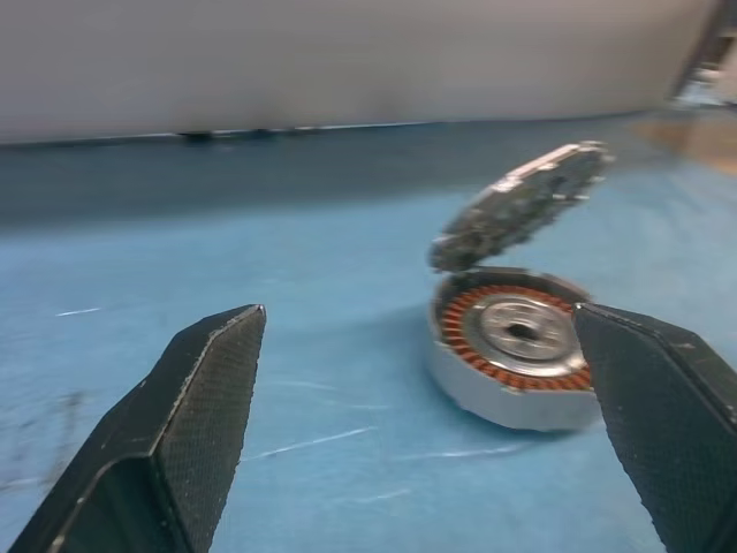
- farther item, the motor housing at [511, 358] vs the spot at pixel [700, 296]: the spot at pixel [700, 296]
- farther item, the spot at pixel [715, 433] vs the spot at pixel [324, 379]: the spot at pixel [324, 379]
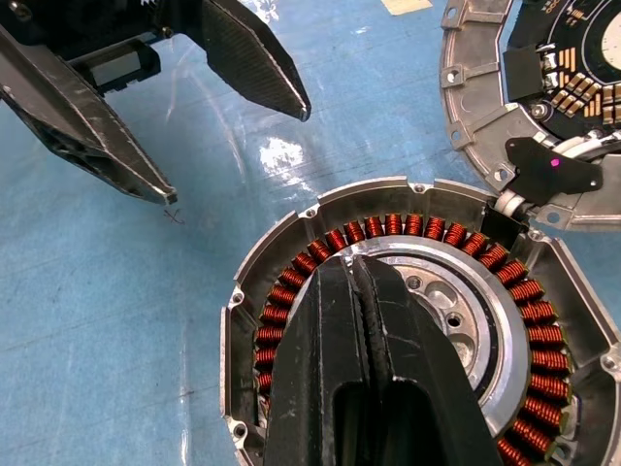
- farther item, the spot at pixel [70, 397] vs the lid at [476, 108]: the spot at pixel [70, 397]
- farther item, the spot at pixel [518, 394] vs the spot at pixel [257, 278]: the spot at pixel [257, 278]
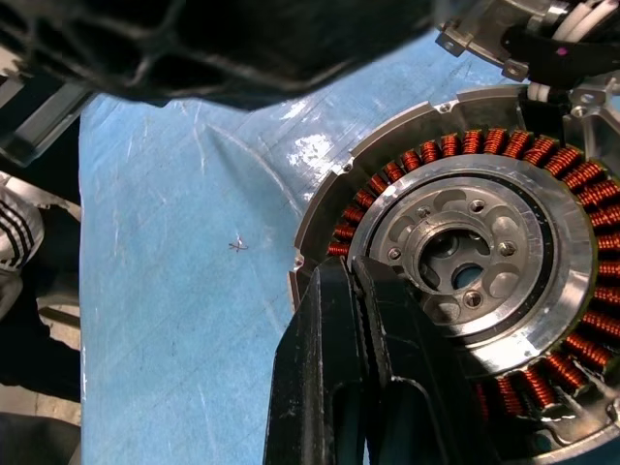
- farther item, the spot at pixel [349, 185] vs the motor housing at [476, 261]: the spot at pixel [349, 185]
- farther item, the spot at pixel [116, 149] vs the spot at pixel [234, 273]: the spot at pixel [116, 149]
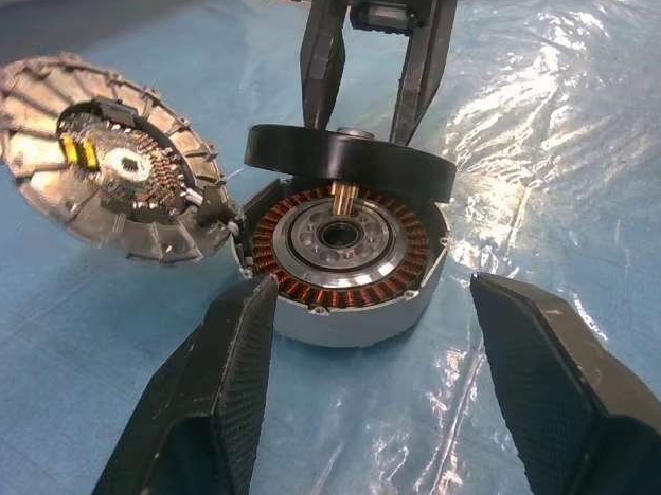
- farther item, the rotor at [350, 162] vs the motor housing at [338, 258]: the motor housing
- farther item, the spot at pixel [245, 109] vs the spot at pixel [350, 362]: the spot at pixel [245, 109]
